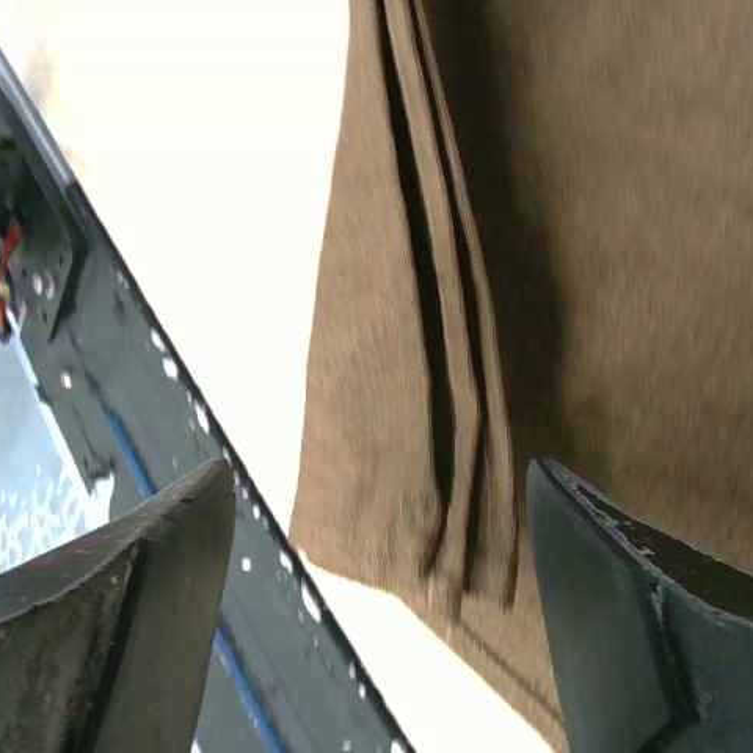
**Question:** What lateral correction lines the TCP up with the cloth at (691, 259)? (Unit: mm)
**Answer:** Right by 66 millimetres

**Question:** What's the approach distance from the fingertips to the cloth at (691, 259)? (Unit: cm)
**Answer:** 3.2 centimetres

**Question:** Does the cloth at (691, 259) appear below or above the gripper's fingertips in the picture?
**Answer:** Above

